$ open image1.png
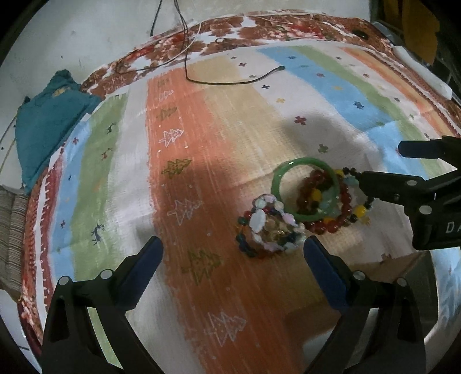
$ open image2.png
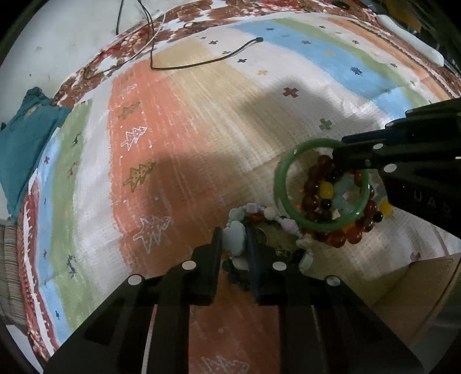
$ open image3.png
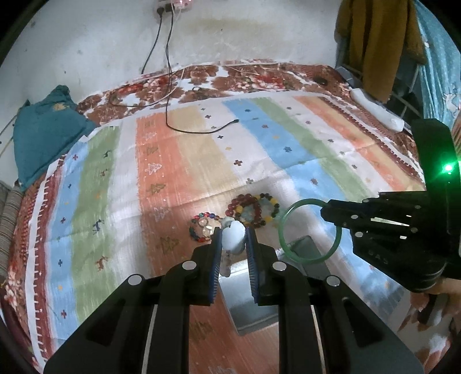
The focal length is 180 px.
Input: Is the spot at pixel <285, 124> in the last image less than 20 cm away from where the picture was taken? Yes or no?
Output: No
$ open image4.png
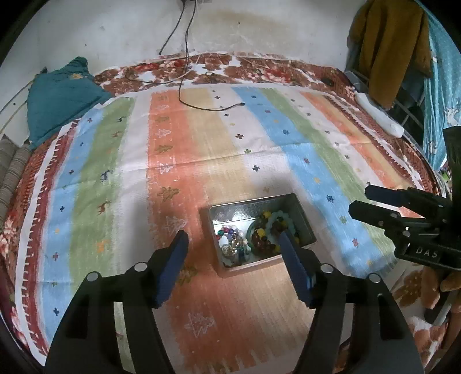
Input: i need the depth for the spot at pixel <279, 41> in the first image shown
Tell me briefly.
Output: About 42.2 cm.
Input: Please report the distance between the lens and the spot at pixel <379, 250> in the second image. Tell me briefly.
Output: Somewhere near 10.3 cm.
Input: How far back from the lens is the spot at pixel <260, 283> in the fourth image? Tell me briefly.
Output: About 24.0 cm.
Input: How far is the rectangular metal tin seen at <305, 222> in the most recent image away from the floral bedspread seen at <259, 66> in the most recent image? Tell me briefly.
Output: About 88.5 cm.
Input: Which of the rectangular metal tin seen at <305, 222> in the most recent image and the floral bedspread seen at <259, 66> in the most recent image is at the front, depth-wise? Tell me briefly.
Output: That's the rectangular metal tin.
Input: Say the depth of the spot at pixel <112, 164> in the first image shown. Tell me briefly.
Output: The depth is 24.7 cm.
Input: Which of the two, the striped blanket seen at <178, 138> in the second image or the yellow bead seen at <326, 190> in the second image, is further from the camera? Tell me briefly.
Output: The striped blanket sits farther back.
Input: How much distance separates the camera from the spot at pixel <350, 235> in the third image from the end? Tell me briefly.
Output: I'd say 10.5 cm.
